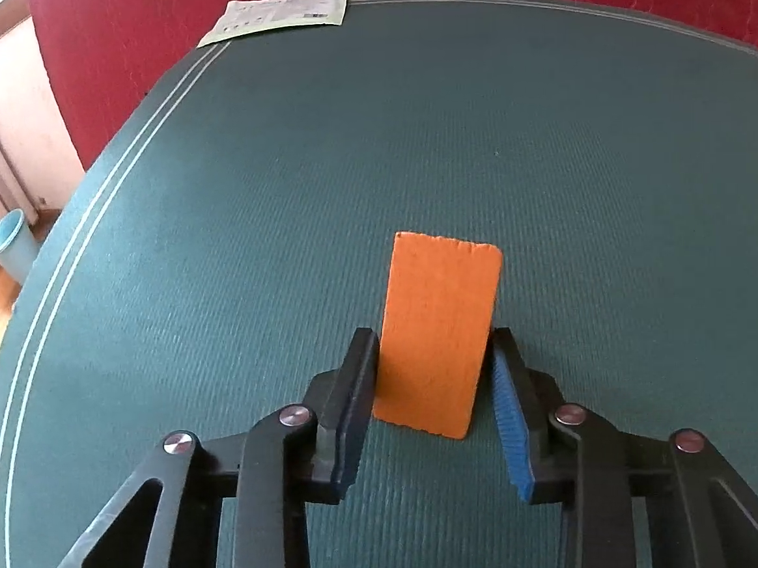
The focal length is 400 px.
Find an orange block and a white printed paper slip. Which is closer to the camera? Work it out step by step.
Orange block: pixel (443, 281), depth ~ 10.3 cm
White printed paper slip: pixel (323, 4), depth ~ 33.4 cm
Comparison: 10.3 < 33.4
Closer: orange block
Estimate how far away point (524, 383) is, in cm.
8.8
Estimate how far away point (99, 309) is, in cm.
12.9
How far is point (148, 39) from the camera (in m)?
0.393
